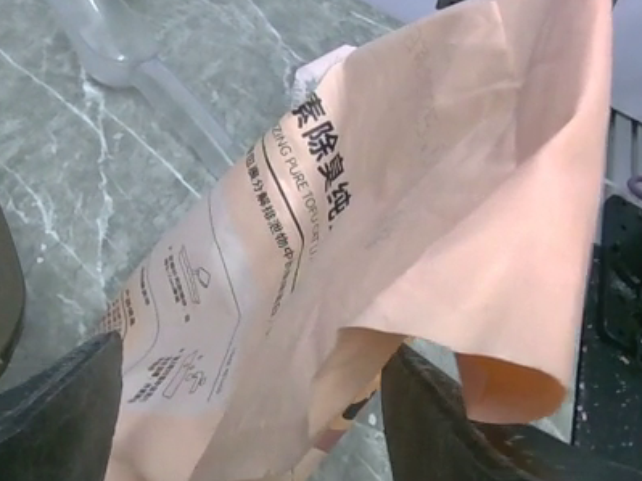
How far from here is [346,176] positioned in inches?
7.14

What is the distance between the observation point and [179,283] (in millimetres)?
225

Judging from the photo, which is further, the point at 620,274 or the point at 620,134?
the point at 620,134

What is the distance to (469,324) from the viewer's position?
8.7 centimetres

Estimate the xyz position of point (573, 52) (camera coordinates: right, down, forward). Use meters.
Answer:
(0.045, -0.034, 0.118)

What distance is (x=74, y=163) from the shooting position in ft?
1.435

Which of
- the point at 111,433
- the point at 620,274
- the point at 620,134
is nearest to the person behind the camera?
the point at 111,433

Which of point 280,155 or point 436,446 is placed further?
point 280,155

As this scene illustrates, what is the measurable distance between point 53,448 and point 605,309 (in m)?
0.506

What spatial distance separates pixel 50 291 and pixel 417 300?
32.7 centimetres

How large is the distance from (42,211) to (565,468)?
0.389m

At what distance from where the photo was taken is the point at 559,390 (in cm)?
8.5

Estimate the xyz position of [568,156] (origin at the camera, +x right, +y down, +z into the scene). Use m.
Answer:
(0.038, -0.013, 0.100)

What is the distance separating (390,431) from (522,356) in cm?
5.8

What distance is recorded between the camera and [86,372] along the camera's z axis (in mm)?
116

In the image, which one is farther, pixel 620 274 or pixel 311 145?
pixel 620 274

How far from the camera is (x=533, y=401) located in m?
0.089

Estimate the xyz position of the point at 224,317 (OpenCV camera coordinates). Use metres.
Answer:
(-0.031, 0.025, 0.202)

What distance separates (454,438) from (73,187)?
0.389 meters

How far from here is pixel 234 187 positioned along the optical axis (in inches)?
8.39

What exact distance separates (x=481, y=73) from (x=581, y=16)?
27 mm

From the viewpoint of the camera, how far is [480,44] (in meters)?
0.149

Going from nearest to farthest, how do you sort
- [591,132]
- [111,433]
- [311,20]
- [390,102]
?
[591,132] < [111,433] < [390,102] < [311,20]
